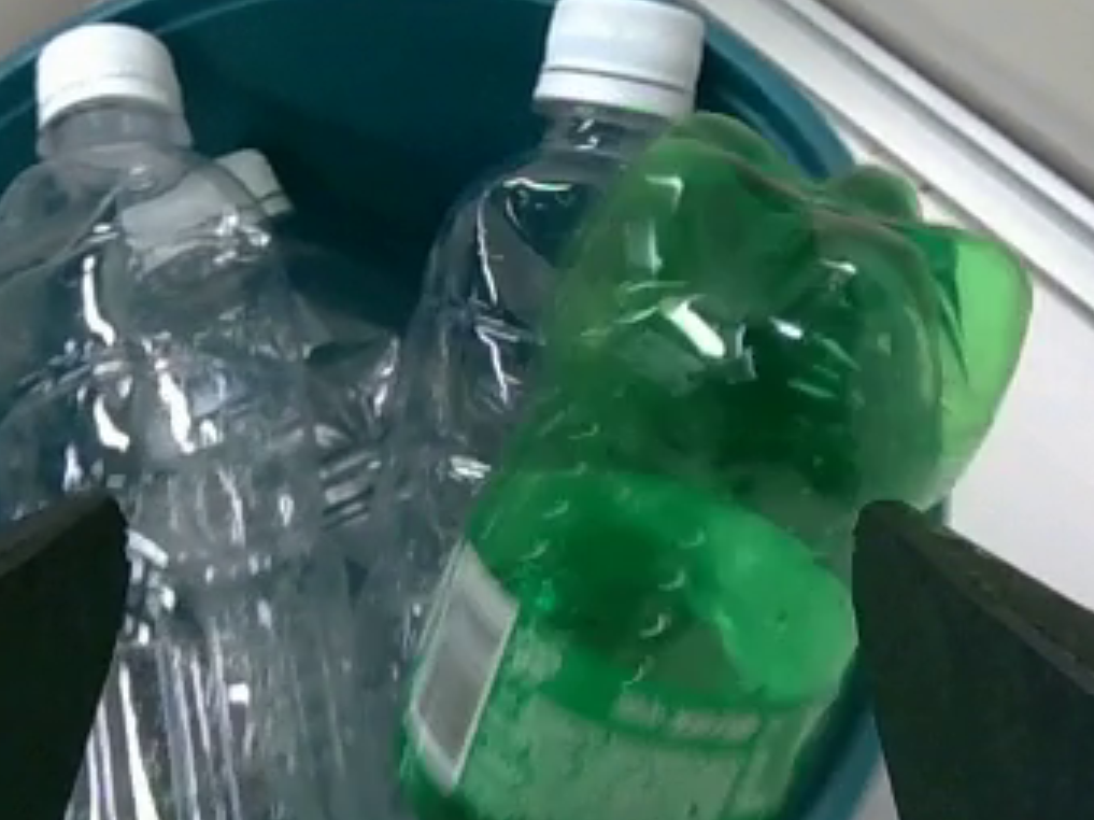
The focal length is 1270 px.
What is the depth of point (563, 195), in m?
0.247
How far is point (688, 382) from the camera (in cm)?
16.3
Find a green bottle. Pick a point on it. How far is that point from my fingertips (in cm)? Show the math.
Where the fingertips would meet: at (482, 525), depth ≈ 14.9 cm
Green bottle: at (756, 363), depth ≈ 16.2 cm
Forward = object depth − fingertip depth = 16.2 − 14.9 = 1.3 cm
Right of the fingertips ≈ 3.5 cm
Down from the fingertips ≈ -1.9 cm
Total distance = √(forward² + right² + down²) = √(1.3² + 3.5² + (-1.9)²) = 4.2 cm
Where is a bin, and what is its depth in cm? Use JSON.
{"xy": [369, 56], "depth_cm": 30.6}
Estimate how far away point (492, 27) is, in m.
0.293
